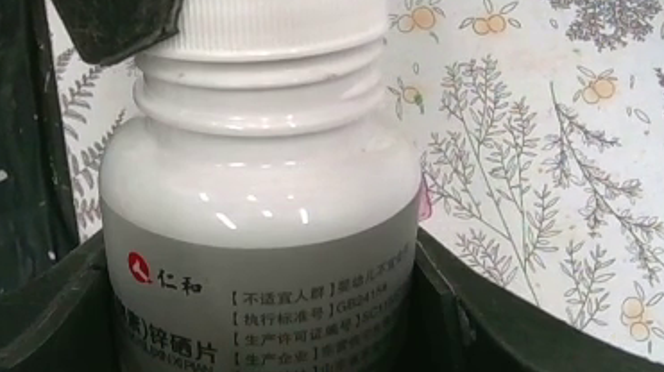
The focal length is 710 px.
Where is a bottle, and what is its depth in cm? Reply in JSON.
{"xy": [262, 186], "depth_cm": 9.3}
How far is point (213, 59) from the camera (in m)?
0.09
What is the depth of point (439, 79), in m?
0.35
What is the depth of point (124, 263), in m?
0.10
